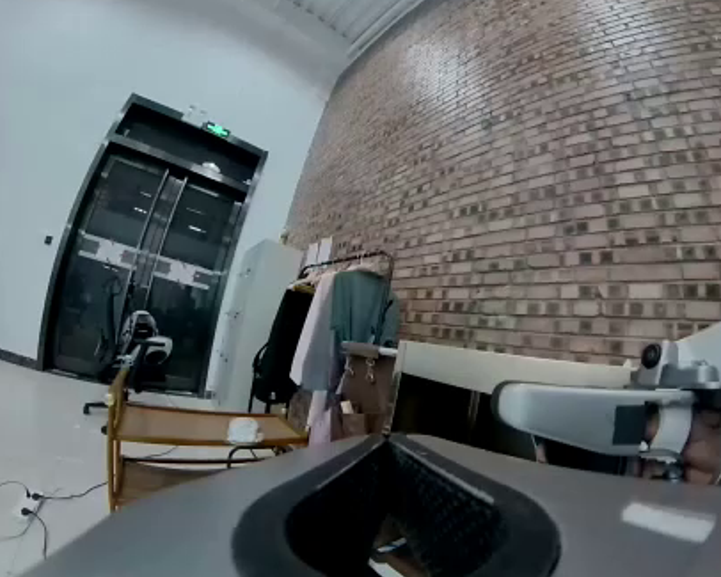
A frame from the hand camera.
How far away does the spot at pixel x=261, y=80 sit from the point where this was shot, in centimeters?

336.4 cm

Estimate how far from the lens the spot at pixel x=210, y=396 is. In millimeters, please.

2887 mm

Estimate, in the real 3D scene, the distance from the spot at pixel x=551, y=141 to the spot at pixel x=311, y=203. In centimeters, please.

250.3 cm

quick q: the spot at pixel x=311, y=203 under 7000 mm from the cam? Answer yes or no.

Yes

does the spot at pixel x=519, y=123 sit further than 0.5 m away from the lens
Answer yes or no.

Yes

